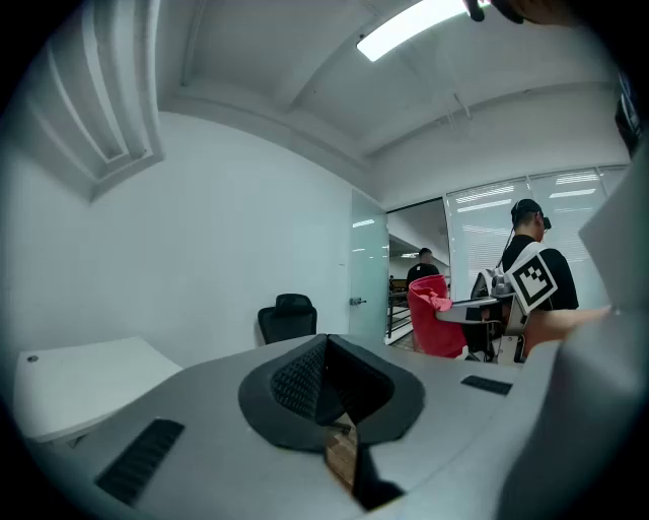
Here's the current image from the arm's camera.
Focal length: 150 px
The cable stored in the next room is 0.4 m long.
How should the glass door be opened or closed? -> Hold it by its handle and move it slowly so the glass doesn't hit anything.
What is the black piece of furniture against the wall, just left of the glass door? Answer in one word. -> Chair
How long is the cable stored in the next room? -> 0.4 m
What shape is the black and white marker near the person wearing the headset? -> Square, tilted on its corner
Hey, which is nearer the camera, the point at column 304, row 158 or the point at column 412, row 174? Use a full sentence. -> Depth-wise, of the point at column 304, row 158 and the point at column 412, row 174, the nearer is the point at column 304, row 158.
So how far away from us is the chair near column 286, row 317 in this picture? A rough figure will do. Use a full sentence. -> From the lens, the chair near column 286, row 317 is about 1.2 meters away.
